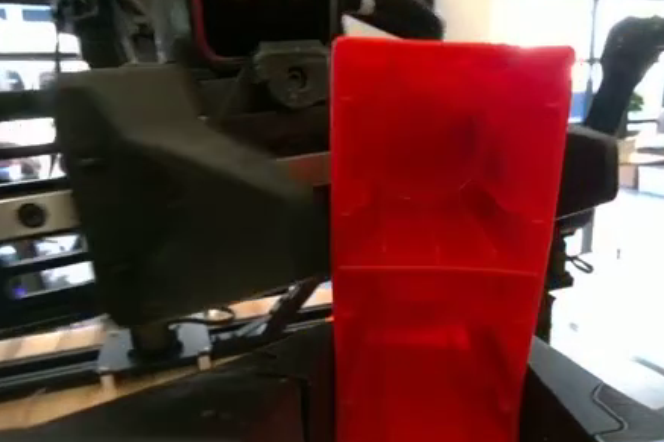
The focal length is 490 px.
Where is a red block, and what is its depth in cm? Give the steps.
Pixel: (450, 108)
Endpoints: (334, 284), (542, 293)
Size in the image = sqrt((542 - 334)^2 + (293 - 284)^2) = 208 px
Physical size: about 3.3 cm
Distance from the camera = focal length * physical size / size in the image = 490 * 3.3 / 208 = 7.8 cm
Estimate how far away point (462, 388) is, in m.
0.08
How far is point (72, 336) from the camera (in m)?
0.70
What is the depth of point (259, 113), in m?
0.14
